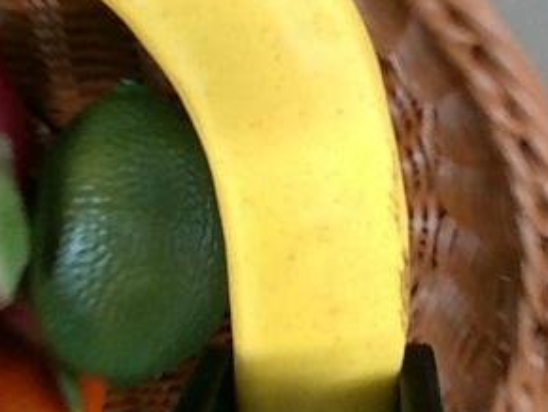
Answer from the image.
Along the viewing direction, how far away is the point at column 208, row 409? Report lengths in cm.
14.1 cm
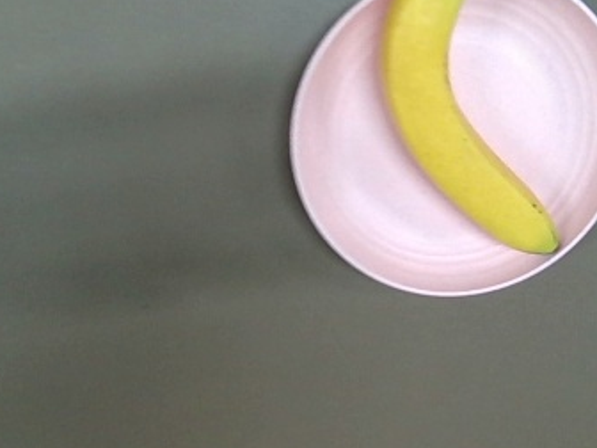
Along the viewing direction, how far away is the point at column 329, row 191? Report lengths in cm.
43.4 cm
